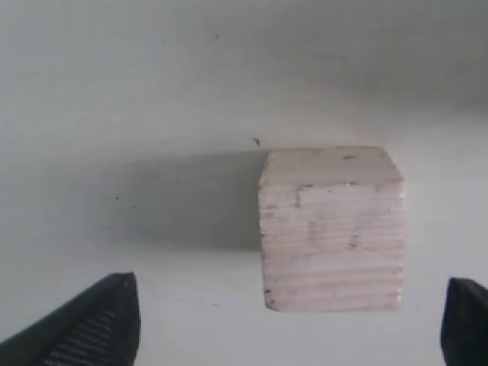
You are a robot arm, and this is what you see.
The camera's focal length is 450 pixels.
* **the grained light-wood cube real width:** 0.05 m
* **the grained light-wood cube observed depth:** 0.15 m
